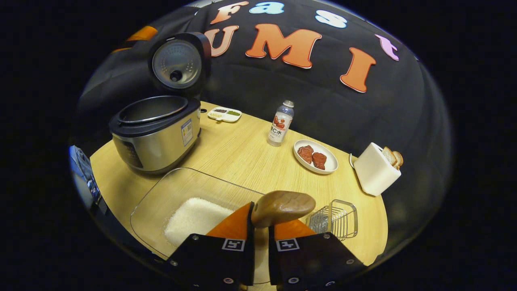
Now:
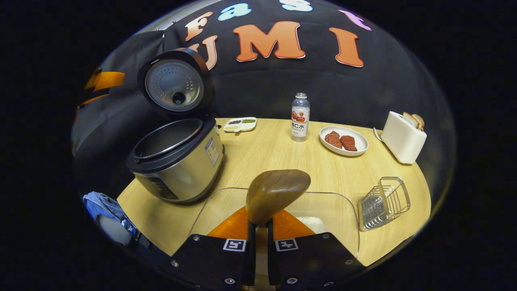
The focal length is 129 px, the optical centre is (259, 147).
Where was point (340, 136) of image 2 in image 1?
[313, 151]
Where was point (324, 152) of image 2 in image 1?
[292, 162]
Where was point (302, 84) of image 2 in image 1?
[295, 93]
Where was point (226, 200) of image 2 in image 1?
[186, 181]
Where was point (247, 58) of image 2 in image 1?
[255, 54]
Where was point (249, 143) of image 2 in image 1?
[226, 134]
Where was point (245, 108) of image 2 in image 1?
[235, 101]
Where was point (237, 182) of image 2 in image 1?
[202, 167]
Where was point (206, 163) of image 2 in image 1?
[177, 141]
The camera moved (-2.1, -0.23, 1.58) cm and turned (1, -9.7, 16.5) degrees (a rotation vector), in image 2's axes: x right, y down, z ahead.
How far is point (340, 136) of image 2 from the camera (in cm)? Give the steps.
In image 1: (313, 151)
Lens distortion: too large to triangulate
Estimated depth: about 44.5 cm
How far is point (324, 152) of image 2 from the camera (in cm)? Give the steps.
In image 1: (292, 162)
Lens distortion: too large to triangulate
Estimated depth: about 38.0 cm
